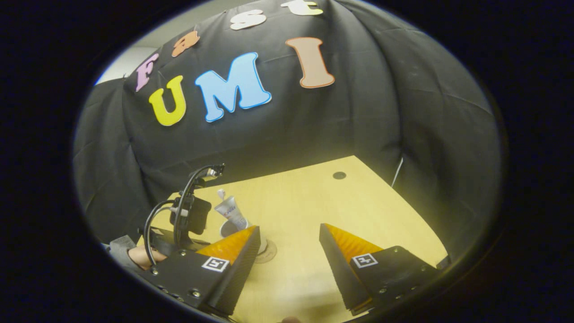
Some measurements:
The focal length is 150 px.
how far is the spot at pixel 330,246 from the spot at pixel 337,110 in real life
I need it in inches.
23.7 inches or so.
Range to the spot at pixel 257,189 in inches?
The depth is 23.9 inches.
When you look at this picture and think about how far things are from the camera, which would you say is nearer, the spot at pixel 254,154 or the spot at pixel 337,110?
The spot at pixel 337,110 is nearer.
